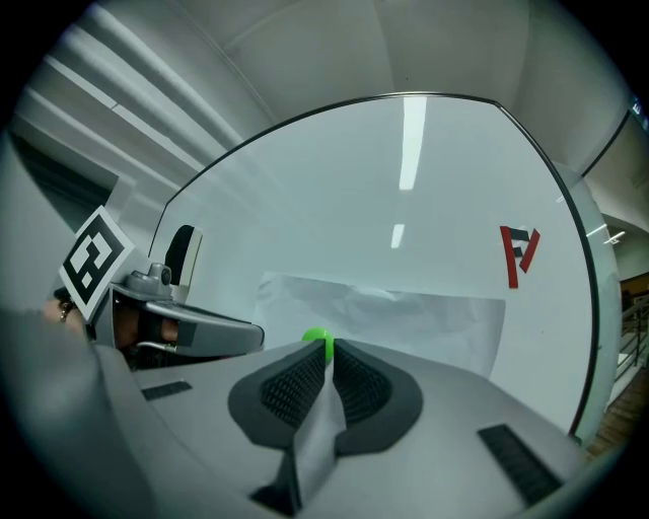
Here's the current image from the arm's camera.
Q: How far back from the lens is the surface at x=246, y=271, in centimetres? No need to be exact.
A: 18 centimetres
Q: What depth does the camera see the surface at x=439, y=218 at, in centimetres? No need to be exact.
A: 12 centimetres
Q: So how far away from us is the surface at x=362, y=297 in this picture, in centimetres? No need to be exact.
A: 12 centimetres
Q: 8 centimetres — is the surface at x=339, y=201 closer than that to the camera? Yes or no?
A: No
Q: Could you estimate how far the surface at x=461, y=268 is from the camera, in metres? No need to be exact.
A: 0.10 metres
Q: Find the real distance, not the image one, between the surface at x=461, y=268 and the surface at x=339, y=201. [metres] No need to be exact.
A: 0.13 metres
